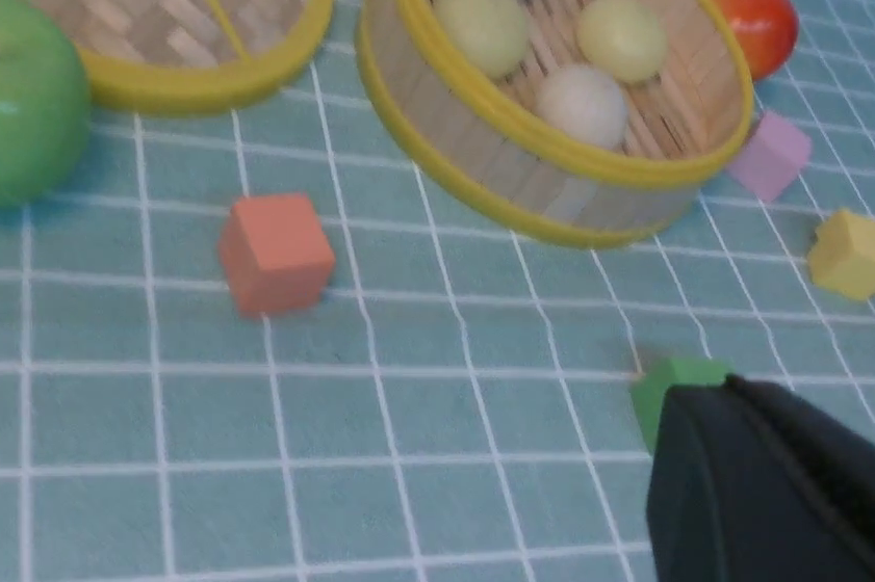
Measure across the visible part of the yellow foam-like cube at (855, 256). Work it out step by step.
Actual span ≈ 5.2 cm
Edge pixels: (842, 294), (869, 218)
Span in pixels = √((869 − 842)² + (294 − 218)²) = 81 px
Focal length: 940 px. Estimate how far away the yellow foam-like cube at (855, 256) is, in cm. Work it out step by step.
Depth = focal length × actual span / span in pixels = 940 × 5.2 / 81 = 60.3 cm
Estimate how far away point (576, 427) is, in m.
0.450
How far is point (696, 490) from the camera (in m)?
0.095
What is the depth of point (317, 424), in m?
0.386
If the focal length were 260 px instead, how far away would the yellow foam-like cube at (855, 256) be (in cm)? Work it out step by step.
Depth = focal length × actual span / span in pixels = 260 × 5.2 / 81 = 16.7 cm
